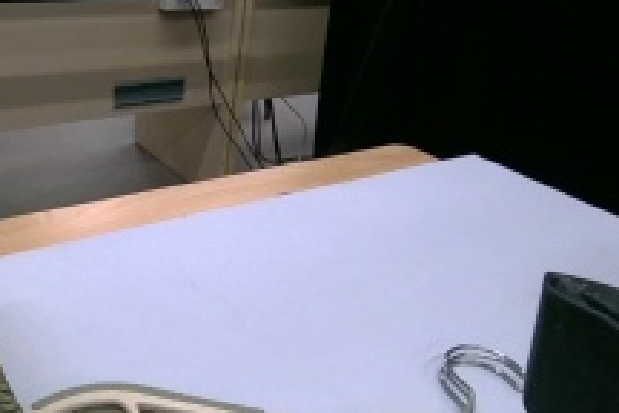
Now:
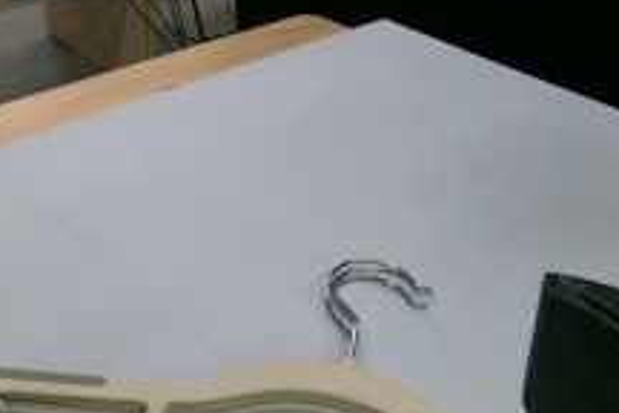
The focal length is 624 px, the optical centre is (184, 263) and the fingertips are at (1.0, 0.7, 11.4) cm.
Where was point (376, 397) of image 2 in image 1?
out of view
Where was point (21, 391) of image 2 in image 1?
out of view
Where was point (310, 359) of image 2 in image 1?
out of view
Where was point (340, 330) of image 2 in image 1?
[455, 402]
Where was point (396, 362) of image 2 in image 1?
out of view
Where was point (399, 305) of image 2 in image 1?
[505, 389]
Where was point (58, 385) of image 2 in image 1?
[225, 412]
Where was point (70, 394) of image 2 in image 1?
out of view
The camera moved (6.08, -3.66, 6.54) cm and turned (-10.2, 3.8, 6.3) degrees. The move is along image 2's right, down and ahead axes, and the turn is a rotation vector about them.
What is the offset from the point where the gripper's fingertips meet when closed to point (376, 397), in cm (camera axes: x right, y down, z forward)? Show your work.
Match in image 1: out of view, so can't triangulate
Depth ≈ 27.8 cm
Right of the camera = (x - centre x) * depth / focal length = (376 - 184) * 27.8 / 624 = 8.6 cm
Down from the camera = (y - centre y) * depth / focal length = (397 - 263) * 27.8 / 624 = 6.0 cm
From the fingertips = (right, down, depth) - fingertips = (8.6, 6.0, 27.8) - (1.0, 0.7, 11.4) = (7.6, 5.3, 16.4) cm
If I closed now, would that point be between the fingertips? no
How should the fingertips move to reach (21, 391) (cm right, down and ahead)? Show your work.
Match in image 1: out of view, so can't triangulate
Depth ≈ 27.9 cm
Right of the camera = (x - centre x) * depth / focal length = (21 - 184) * 27.9 / 624 = -7.3 cm
Down from the camera = (y - centre y) * depth / focal length = (391 - 263) * 27.9 / 624 = 5.7 cm
From the fingertips = (right, down, depth) - fingertips = (-7.3, 5.7, 27.9) - (1.0, 0.7, 11.4) = (-8.3, 5.0, 16.5) cm
If I closed now, would that point be between the fingertips? no
